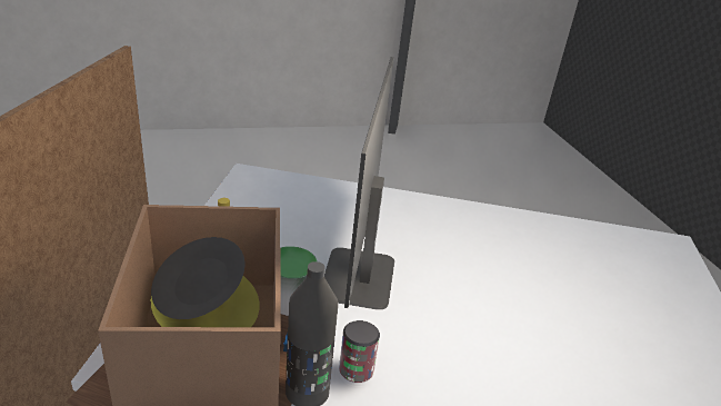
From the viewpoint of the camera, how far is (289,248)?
1.54 meters

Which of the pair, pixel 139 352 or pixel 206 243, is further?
pixel 206 243

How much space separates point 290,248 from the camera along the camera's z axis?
5.061ft

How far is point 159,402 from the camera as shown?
1.05m

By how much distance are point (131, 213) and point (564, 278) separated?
1.39 meters

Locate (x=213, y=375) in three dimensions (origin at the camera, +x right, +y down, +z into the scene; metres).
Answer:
(-0.260, 0.306, 1.031)

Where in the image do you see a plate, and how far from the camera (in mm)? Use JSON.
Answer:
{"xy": [198, 278], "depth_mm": 1251}

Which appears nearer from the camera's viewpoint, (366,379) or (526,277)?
(366,379)

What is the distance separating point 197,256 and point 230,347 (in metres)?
0.35

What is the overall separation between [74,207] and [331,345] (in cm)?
98.1

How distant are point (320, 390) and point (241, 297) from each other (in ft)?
0.98

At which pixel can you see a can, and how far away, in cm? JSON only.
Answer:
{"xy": [359, 350], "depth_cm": 115.0}

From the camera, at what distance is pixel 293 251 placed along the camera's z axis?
154.2cm

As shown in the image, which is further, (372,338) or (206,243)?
(206,243)

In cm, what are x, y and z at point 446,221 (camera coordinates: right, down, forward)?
(25.2, 5.7, 177.3)

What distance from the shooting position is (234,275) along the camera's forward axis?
48.17 inches

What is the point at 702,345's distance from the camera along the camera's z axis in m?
1.41

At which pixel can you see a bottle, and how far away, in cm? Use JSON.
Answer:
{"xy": [311, 339], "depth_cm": 103.6}

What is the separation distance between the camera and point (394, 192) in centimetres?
189.3

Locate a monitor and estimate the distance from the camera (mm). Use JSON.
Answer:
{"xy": [381, 275], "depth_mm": 1502}

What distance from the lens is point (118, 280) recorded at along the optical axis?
1.06 meters
